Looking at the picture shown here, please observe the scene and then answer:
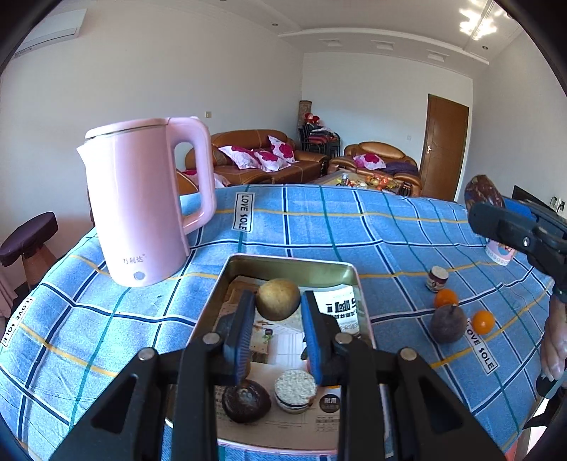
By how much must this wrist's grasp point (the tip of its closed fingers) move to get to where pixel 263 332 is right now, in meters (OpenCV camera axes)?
(-0.014, 0.059, 0.081)

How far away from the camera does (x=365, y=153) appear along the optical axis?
332.4 cm

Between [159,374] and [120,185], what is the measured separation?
0.23 meters

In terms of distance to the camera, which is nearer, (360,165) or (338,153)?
(360,165)

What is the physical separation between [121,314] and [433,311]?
402 mm

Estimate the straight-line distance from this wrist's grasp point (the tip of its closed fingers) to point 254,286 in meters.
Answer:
0.14

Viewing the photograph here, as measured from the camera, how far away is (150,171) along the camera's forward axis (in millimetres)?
218

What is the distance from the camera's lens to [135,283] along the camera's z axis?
0.25 meters

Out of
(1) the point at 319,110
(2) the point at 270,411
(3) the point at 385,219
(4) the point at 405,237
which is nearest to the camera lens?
(2) the point at 270,411

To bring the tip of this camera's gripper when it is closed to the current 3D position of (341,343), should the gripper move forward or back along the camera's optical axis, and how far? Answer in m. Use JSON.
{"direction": "back", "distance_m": 0.055}

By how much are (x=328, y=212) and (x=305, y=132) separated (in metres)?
3.87

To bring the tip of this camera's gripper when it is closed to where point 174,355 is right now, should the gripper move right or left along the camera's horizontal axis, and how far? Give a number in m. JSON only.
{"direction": "left", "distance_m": 0.041}

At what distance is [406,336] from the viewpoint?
0.20 metres

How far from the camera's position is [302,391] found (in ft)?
0.43

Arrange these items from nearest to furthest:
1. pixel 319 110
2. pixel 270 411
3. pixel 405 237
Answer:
pixel 270 411 < pixel 405 237 < pixel 319 110

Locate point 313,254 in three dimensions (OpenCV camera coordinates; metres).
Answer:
(0.057, 0.018, 0.337)

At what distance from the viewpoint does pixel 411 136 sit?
3174 mm

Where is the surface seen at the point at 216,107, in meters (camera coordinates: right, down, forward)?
(-0.785, -1.739, 2.328)

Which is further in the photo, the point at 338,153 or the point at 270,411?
the point at 338,153

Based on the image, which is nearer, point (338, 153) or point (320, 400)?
point (320, 400)

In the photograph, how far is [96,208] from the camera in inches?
7.87

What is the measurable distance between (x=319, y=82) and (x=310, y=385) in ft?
16.05

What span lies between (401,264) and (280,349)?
241 mm

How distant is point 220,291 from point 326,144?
12.919 feet

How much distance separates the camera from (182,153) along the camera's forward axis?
2183 millimetres

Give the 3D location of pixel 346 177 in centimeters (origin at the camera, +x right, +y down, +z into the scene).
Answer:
(61.1, -57.4, 179.9)

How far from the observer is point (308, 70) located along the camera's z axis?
3.49m
